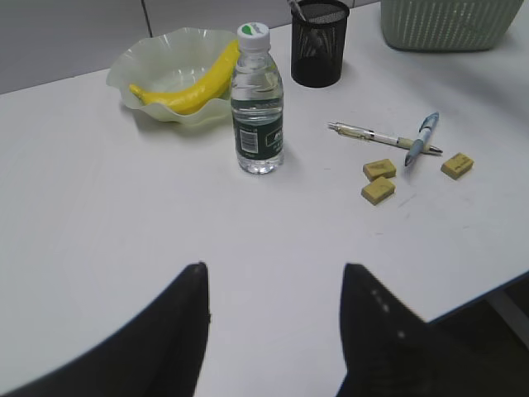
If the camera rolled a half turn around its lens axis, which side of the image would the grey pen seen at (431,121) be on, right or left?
Left
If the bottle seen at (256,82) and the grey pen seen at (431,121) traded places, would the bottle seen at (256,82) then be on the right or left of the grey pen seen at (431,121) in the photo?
Right
